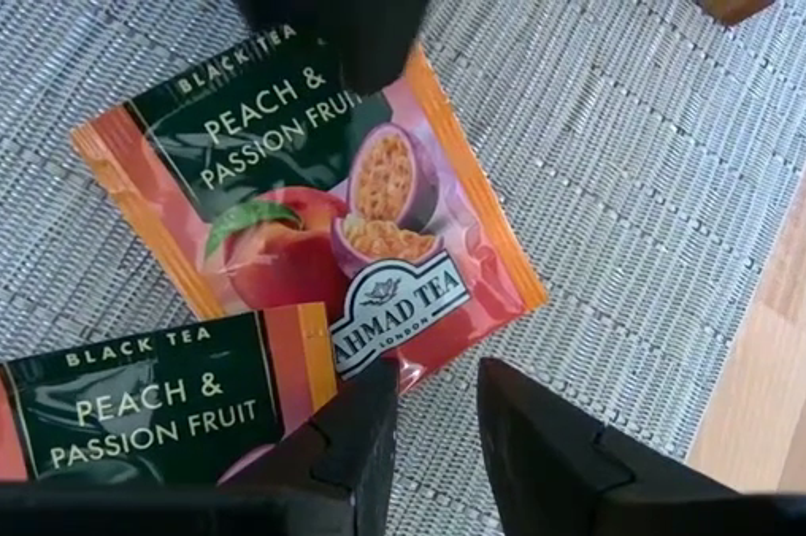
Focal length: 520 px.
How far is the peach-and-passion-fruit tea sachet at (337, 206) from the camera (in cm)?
10.8
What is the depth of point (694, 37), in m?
0.136
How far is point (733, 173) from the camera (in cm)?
13.8
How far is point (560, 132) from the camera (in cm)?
12.5
